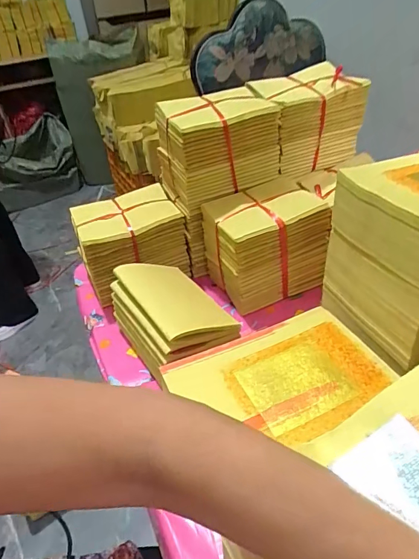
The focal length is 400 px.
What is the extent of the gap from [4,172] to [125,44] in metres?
1.052

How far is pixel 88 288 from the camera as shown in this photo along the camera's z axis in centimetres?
73.7

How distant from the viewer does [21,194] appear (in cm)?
265.1

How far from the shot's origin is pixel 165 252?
65.5 cm

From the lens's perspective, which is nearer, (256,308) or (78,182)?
(256,308)

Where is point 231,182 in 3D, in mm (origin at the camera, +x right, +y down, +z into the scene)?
(34, -147, 615)

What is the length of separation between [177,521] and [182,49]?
8.425ft

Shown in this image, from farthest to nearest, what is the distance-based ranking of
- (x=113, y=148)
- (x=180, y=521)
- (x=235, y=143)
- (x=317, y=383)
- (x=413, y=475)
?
(x=113, y=148)
(x=235, y=143)
(x=317, y=383)
(x=180, y=521)
(x=413, y=475)

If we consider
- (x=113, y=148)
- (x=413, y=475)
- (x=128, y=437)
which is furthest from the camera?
(x=113, y=148)

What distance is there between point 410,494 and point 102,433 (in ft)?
0.736

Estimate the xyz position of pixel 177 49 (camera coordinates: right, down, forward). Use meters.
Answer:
(-0.190, -1.353, 2.374)

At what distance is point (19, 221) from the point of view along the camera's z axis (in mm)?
2335

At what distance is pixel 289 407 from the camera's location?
0.422 meters

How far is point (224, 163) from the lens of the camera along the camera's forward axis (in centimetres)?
59.4

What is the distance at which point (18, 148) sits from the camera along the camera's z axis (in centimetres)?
231.0

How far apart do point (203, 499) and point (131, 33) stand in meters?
2.478

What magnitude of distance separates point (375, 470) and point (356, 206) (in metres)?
0.269

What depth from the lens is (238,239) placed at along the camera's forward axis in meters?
0.538

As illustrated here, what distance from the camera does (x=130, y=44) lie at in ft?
7.380

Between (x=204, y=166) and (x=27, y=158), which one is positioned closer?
(x=204, y=166)

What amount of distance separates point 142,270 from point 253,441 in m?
0.412

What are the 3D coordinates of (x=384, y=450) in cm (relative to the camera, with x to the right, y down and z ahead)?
(13.1, 12.8, 30.3)

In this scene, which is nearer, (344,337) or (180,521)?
(180,521)
